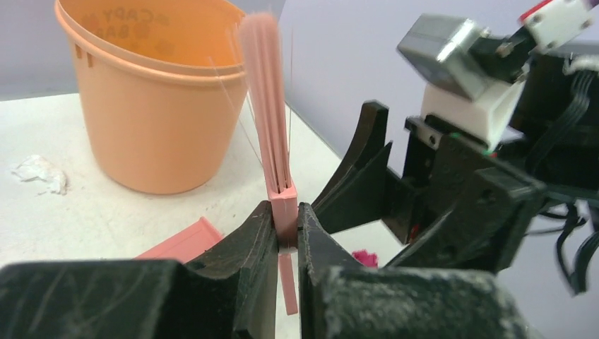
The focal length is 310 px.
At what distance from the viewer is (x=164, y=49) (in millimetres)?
507

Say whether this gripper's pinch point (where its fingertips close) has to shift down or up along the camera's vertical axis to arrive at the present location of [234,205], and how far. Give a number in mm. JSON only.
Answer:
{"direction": "down", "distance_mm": 37}

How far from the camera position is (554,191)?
0.626ft

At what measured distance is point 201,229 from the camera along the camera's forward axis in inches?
18.48

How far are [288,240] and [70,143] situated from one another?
516mm

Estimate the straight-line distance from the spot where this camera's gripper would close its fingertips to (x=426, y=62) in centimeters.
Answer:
10.5

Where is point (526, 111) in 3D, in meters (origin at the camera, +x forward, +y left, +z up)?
(0.194, -0.147, 0.040)

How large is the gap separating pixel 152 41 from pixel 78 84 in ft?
0.56

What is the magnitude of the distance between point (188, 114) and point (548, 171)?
0.34 meters

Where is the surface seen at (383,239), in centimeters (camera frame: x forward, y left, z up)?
(59.5, -16.8, -12.9)

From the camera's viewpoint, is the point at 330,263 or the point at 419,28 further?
the point at 419,28

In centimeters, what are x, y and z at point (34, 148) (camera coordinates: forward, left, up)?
(45.6, 39.7, 3.7)

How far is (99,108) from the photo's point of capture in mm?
359

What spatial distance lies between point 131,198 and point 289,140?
34.8 cm

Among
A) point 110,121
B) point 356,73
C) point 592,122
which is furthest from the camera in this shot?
point 356,73

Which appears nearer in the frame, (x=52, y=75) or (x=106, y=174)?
(x=106, y=174)

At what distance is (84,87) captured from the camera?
35.3 cm

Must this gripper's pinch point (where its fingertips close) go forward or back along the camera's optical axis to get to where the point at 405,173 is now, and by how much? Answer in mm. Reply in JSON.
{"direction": "forward", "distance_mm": 77}

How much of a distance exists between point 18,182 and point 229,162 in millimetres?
307

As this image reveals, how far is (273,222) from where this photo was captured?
119mm

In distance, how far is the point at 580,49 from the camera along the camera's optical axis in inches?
6.60

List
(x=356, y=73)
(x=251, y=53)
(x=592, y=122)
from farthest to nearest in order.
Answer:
(x=356, y=73)
(x=592, y=122)
(x=251, y=53)

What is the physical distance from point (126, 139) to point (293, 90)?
521 mm

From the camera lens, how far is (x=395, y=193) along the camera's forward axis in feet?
0.75

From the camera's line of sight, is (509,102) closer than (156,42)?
Yes

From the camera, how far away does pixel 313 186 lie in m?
0.62

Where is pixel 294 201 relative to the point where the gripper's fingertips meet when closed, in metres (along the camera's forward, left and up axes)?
(-0.030, -0.004, 0.006)
